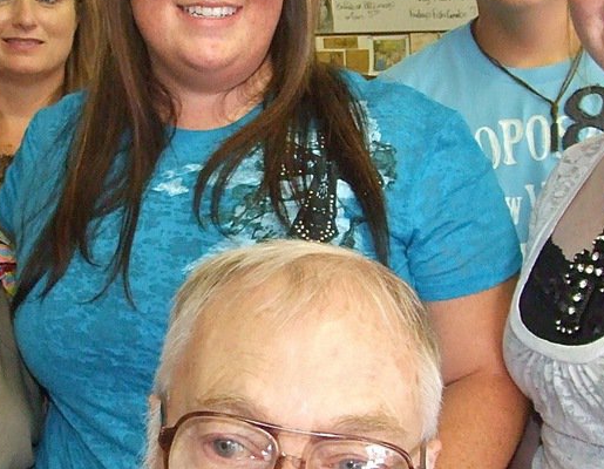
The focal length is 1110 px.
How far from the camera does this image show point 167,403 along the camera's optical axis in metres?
1.20

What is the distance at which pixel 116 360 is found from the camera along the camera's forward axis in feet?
5.21

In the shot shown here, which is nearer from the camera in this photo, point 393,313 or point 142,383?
point 393,313

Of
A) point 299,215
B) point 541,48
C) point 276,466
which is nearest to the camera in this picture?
point 276,466

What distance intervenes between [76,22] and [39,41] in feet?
0.57

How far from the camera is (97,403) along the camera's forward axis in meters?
1.61

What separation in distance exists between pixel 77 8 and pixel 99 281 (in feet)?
6.05

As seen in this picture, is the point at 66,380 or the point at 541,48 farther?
the point at 541,48

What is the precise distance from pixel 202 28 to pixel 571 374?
71 cm

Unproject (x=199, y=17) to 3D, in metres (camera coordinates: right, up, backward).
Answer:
(-0.15, 0.32, -1.62)

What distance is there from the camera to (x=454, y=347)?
5.32 ft

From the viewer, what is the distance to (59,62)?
319cm

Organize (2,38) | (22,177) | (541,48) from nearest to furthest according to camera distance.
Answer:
(22,177)
(541,48)
(2,38)

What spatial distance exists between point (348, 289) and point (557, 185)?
0.62 meters

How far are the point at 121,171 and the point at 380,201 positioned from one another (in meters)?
0.40

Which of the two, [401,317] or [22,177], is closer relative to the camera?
[401,317]

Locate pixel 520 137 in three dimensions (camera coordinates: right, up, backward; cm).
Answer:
(43, 19, -223)

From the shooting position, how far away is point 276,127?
164cm

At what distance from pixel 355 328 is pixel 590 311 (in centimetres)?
39

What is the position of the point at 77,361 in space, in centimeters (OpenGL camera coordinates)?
(-33, -19, -161)

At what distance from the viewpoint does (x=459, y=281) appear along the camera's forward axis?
161cm

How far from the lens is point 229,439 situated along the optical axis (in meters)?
1.13

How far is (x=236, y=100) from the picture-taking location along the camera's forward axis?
5.59 feet
